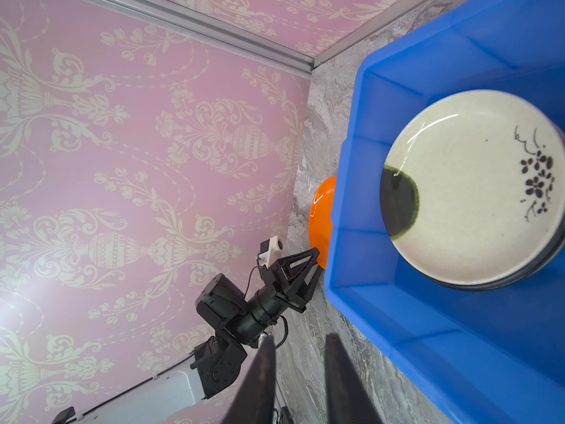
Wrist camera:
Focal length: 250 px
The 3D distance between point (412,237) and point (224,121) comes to 51.2 cm.
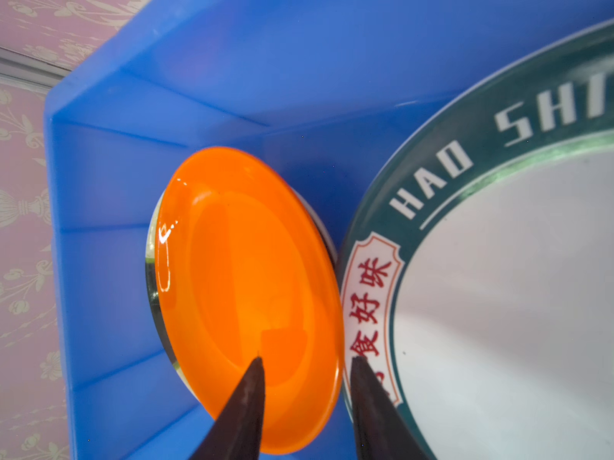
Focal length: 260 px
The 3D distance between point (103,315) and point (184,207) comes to 9.2 cm.
